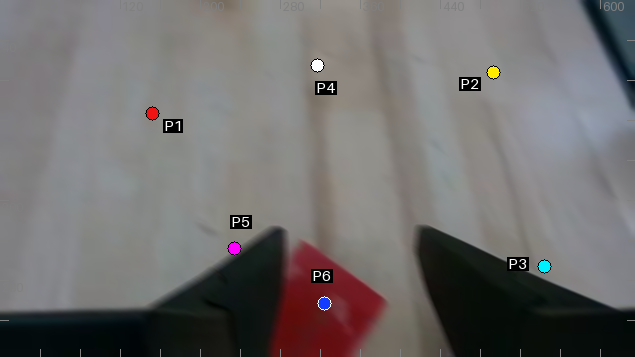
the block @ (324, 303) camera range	13 centimetres
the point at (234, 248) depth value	16 centimetres
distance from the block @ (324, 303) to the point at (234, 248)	6 centimetres
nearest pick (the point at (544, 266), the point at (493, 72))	the point at (544, 266)
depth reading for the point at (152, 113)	18 centimetres
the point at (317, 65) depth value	21 centimetres
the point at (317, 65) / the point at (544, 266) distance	18 centimetres
